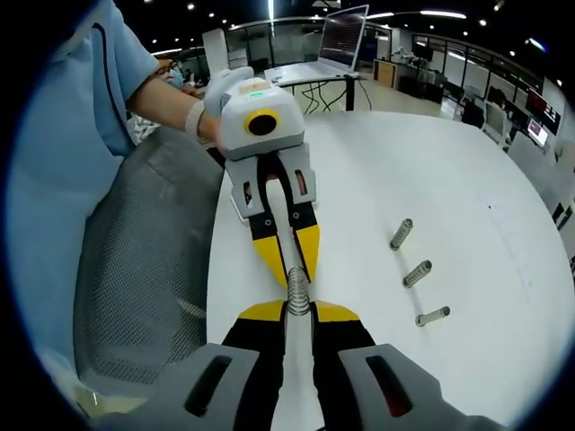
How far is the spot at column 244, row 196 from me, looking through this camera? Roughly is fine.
The estimated depth of the spot at column 244, row 196 from the camera is 166 mm.
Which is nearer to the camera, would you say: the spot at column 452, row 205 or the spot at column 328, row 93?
The spot at column 452, row 205 and the spot at column 328, row 93 differ in depth, and the closer of them is the spot at column 452, row 205.
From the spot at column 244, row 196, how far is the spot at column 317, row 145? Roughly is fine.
The distance of the spot at column 244, row 196 from the spot at column 317, row 145 is about 315 mm.
